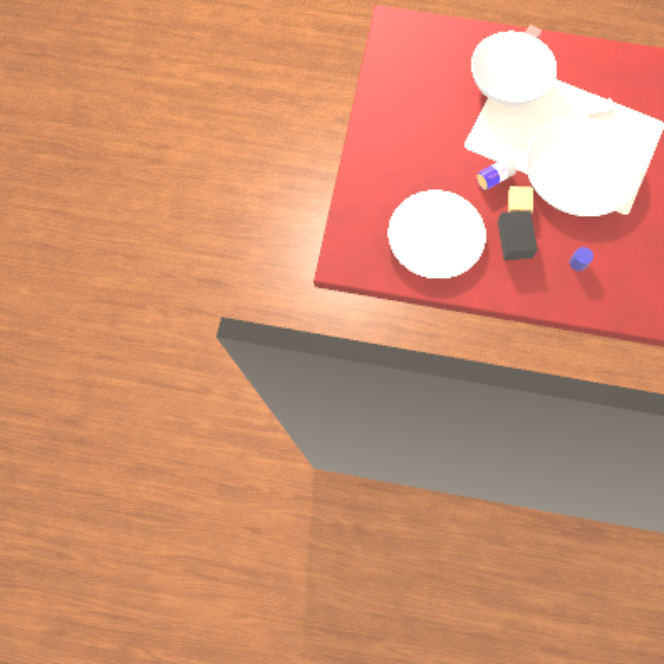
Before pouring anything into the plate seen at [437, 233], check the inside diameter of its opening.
~16.3 centimetres
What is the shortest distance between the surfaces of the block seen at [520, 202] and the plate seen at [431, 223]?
~5.0 centimetres
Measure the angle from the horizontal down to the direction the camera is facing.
~72 deg
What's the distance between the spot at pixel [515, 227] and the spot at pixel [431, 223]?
~14.2 centimetres
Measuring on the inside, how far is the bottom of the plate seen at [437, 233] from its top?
~1.2 centimetres
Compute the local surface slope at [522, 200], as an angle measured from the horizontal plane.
~1 deg
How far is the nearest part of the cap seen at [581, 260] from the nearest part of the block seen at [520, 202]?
~9.9 centimetres
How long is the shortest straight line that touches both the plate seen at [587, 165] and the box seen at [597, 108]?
~1.9 centimetres
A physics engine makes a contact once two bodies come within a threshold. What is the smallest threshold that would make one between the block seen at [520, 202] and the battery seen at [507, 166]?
~2.0 centimetres
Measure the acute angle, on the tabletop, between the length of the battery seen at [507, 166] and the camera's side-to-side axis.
~30 deg
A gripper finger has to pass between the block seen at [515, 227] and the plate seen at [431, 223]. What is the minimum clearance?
~2.7 centimetres
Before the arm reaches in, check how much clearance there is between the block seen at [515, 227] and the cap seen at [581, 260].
~6.3 centimetres
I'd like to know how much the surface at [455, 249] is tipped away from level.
~1 deg
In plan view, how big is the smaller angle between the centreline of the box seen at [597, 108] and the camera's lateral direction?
~10 deg
